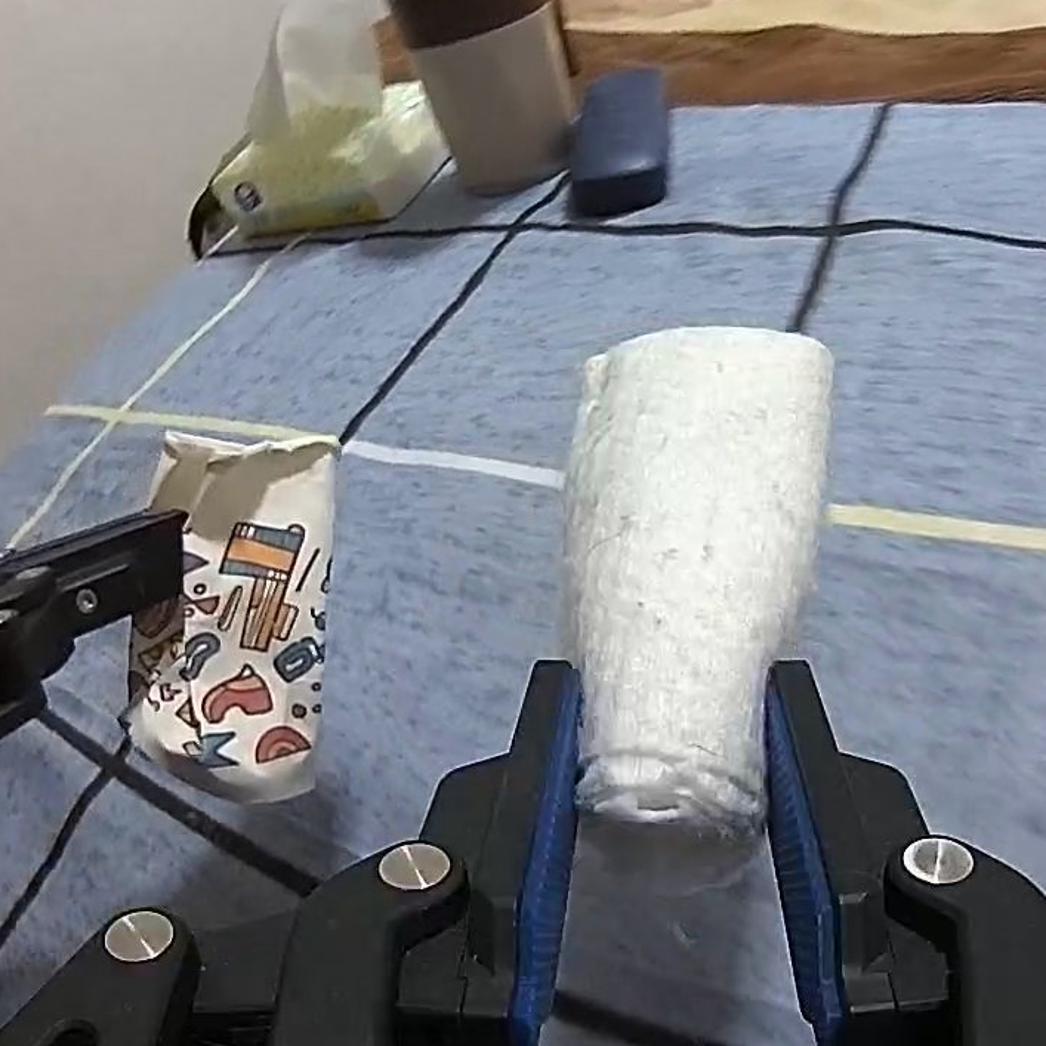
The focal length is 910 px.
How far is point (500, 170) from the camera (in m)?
0.49
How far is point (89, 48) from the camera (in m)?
1.14
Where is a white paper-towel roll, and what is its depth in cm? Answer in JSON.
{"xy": [699, 443], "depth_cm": 14.6}
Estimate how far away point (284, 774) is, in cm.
16.7
